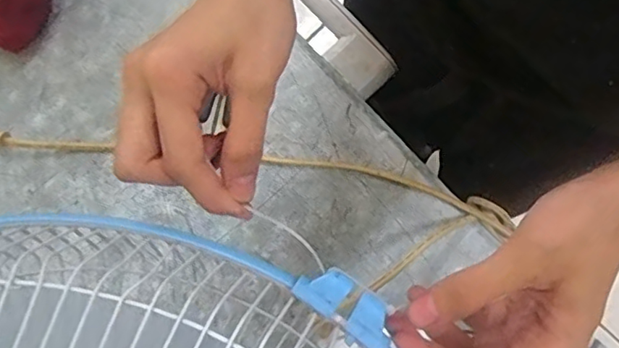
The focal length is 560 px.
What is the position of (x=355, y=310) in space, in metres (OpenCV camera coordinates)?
(0.020, 0.057, 0.244)

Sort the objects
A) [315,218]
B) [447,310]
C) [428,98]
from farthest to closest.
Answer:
1. [428,98]
2. [315,218]
3. [447,310]

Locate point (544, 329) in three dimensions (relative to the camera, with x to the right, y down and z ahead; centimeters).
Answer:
(9.4, 6.2, 22.7)

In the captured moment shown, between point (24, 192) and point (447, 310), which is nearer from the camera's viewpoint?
point (447, 310)

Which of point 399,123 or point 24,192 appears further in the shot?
point 399,123

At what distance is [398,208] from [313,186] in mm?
71

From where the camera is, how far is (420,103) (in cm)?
52.6

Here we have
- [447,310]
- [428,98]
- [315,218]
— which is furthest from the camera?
[428,98]

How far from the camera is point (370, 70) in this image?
1.631 ft

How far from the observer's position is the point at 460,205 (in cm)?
44.8

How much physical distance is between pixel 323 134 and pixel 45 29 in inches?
10.20

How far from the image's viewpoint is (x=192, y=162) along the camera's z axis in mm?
239

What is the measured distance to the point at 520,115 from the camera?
48.9 cm

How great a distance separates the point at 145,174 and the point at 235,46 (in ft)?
0.22

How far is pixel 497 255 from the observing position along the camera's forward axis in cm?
23.0

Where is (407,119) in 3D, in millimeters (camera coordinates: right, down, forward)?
(95, -54, 533)

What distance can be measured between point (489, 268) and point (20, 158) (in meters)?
0.41

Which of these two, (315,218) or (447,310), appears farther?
(315,218)

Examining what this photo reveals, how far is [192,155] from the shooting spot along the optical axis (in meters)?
0.24

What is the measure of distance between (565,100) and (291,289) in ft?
1.12

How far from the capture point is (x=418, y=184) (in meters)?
0.46

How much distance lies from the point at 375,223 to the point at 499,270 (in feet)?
0.75

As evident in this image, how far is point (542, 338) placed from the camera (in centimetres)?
22.5
